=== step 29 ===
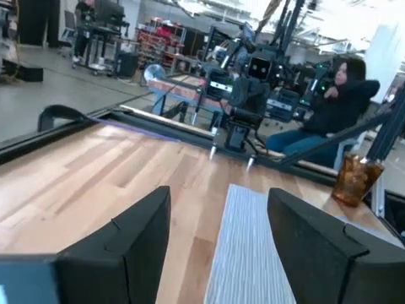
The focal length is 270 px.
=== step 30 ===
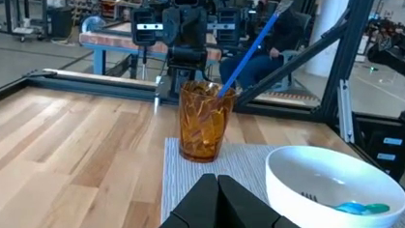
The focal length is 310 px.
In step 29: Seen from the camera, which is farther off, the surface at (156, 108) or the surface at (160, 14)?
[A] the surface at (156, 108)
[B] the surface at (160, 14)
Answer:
B
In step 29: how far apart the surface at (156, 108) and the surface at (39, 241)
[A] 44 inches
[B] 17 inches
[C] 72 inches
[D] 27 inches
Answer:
C
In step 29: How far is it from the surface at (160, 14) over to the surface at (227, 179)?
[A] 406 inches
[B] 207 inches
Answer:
B
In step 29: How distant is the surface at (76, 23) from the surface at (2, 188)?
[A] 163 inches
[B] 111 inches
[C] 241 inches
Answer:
C
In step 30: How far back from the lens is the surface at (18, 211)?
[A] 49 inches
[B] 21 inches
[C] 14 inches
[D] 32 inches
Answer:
C
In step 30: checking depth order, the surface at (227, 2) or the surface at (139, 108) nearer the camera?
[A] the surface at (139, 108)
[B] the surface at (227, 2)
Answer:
B
